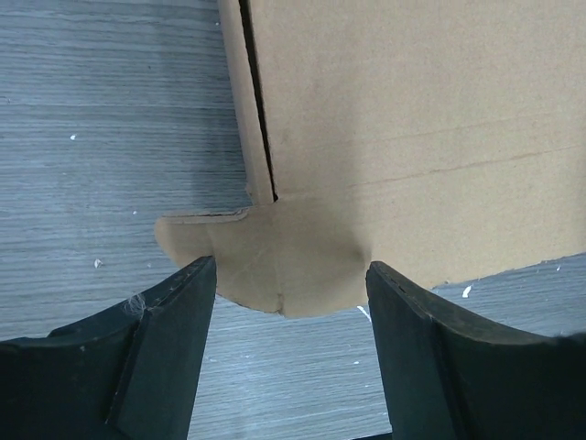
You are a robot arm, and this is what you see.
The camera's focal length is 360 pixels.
Prompt: If you measured straight from the box at <412, 110> to pixel <377, 49> with a ruler, what would you get?
1. 6 cm
2. 4 cm
3. 8 cm
4. 3 cm
Response: 4

Prompt: Which object lies further away from the lens, pixel <398, 64> or pixel <499, 316>?
1. pixel <499, 316>
2. pixel <398, 64>
Response: 1

Prompt: What is the distance between the camera and pixel <301, 337>?
1. 5 cm
2. 2 cm
3. 23 cm
4. 11 cm
Response: 3

Prompt: For this image, determine the depth of the box at <412, 110>.
1. 56 cm
2. 14 cm
3. 28 cm
Response: 2

Prompt: How far from pixel <490, 324> is pixel <386, 265>?
1. 11 cm
2. 5 cm
3. 24 cm
4. 3 cm
Response: 2

Prompt: What distance is pixel <386, 265> from the camera at?
1. 13 cm
2. 5 cm
3. 8 cm
Response: 1

Prompt: Find the real distance, not the image one, between pixel <371, 82> and pixel <301, 337>.
1. 23 cm
2. 16 cm
Response: 2

